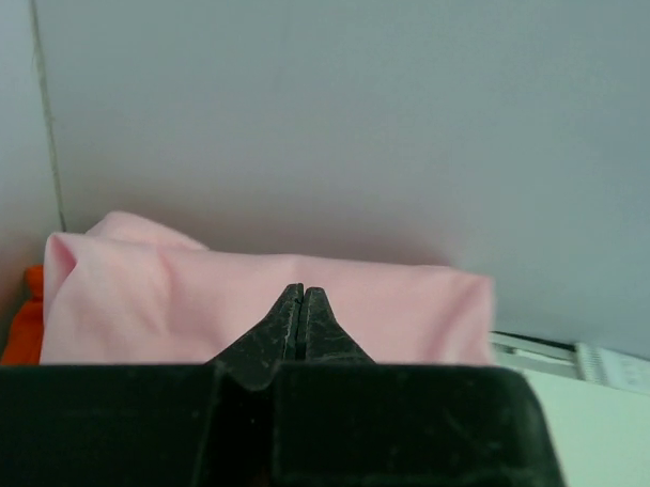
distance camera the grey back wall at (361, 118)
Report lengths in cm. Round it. 21 cm
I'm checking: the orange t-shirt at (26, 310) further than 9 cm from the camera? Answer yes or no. yes
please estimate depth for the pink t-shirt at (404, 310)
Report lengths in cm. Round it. 25 cm
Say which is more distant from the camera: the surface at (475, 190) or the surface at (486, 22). the surface at (475, 190)
